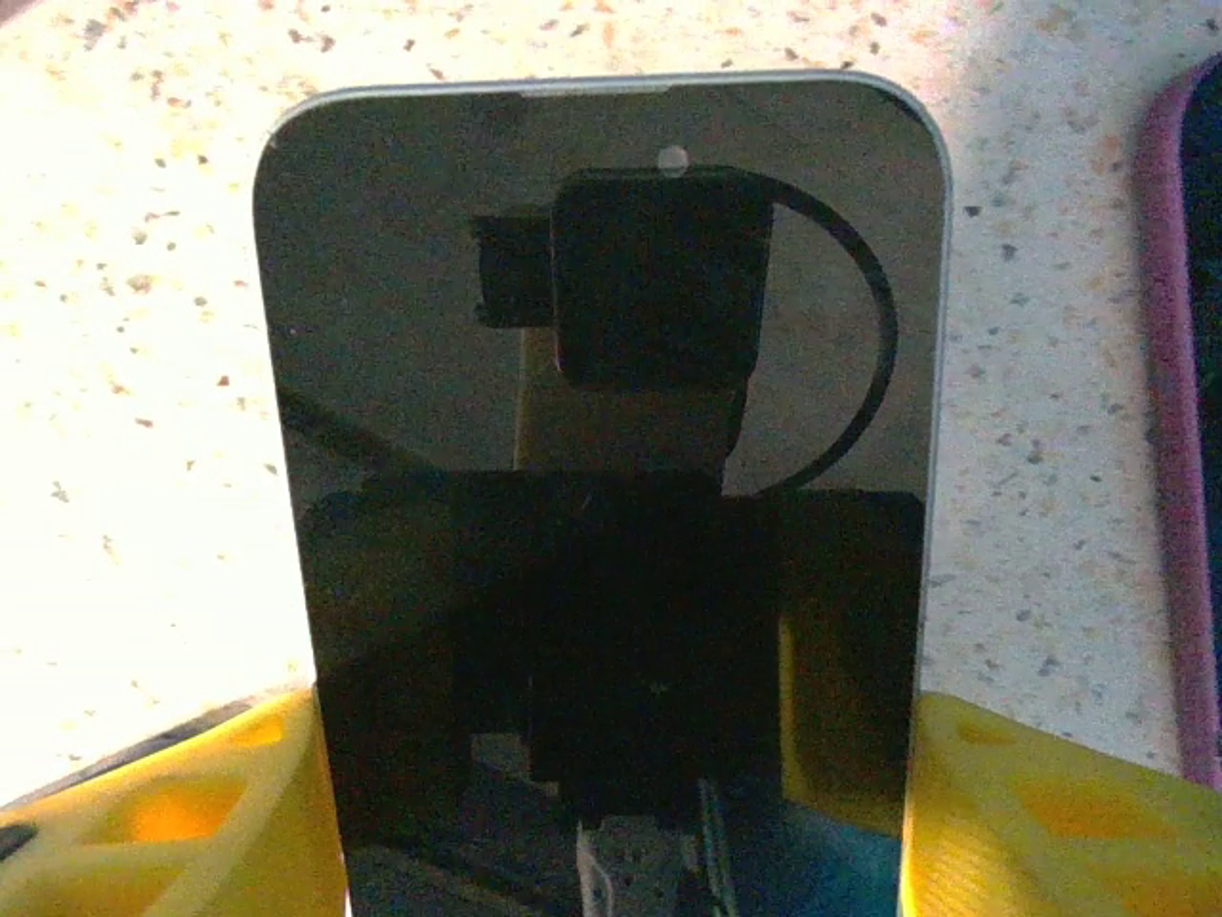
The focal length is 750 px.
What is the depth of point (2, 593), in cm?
11.8
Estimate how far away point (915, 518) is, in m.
0.081
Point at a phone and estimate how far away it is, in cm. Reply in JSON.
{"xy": [1180, 142], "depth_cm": 10.4}
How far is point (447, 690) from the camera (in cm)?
8.6
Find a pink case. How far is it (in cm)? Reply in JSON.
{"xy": [1159, 182], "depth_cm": 10.8}
